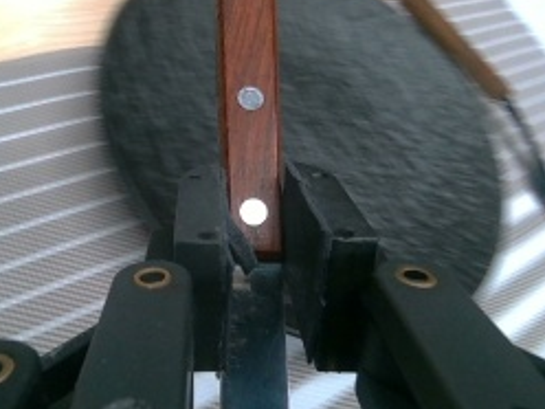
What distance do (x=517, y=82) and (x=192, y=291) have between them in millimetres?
355

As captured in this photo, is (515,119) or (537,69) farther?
(537,69)

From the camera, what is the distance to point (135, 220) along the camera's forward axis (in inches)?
7.42

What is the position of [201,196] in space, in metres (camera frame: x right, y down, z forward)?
(-0.013, -0.001, 0.088)

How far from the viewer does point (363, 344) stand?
0.081m

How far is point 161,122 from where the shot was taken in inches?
7.73

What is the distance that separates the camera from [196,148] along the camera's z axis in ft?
0.663

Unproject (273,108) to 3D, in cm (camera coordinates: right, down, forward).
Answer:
(0.0, -2.0, 10.3)

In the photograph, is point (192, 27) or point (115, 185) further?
point (192, 27)

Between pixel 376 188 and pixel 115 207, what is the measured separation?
12.7 centimetres

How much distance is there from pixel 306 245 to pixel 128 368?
4.0cm

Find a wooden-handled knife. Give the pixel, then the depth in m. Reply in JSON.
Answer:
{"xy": [247, 89], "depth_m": 0.102}

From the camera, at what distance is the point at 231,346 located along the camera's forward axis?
3.49 inches

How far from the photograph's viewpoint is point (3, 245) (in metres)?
0.161

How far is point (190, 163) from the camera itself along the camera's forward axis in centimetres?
19.6

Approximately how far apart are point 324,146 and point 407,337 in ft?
0.594

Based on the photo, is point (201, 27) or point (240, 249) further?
point (201, 27)

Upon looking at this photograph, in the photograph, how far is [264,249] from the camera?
0.097 m
